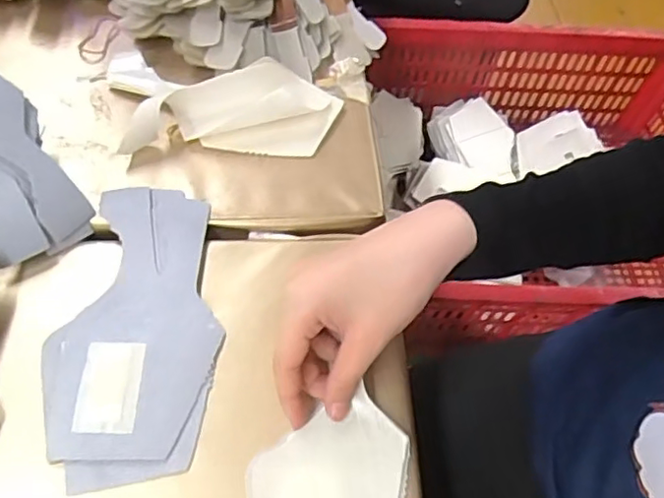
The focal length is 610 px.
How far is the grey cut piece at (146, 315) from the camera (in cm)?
39.5
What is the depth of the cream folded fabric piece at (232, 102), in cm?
47.5
